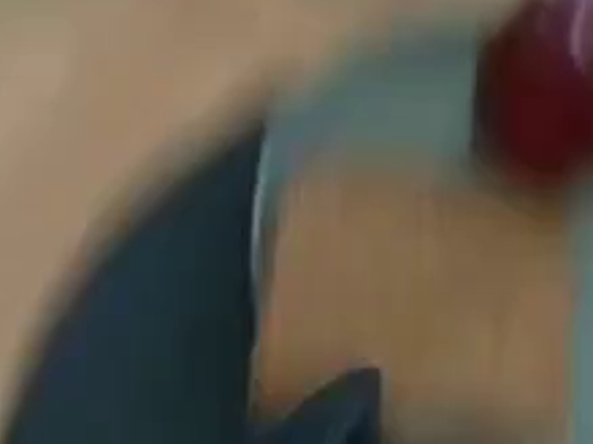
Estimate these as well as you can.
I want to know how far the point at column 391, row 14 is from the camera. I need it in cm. Close to 35.8 centimetres.
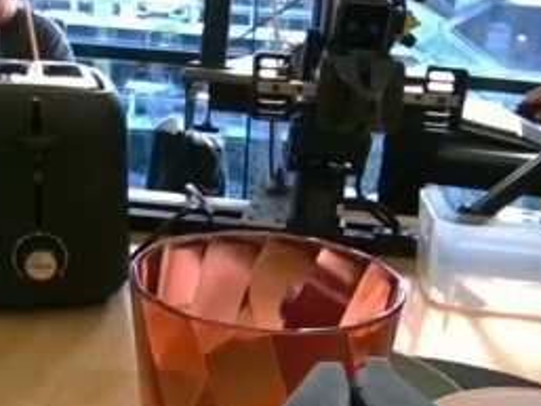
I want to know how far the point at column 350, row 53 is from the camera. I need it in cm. Close to 66.5 centimetres.
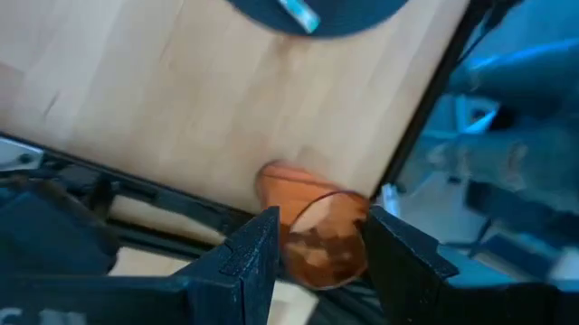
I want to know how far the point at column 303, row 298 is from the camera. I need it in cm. Close to 44.4 centimetres.
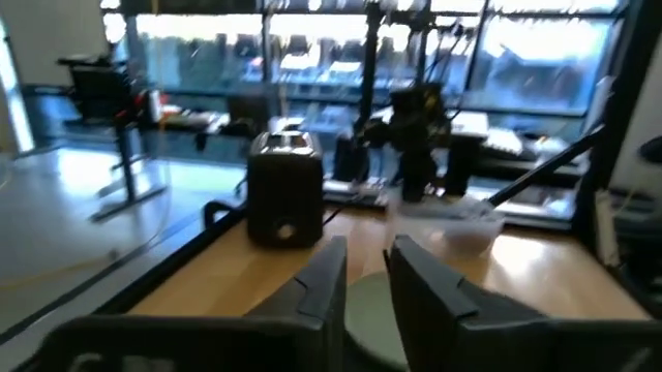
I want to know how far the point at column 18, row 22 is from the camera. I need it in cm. Close to 331.3 centimetres.
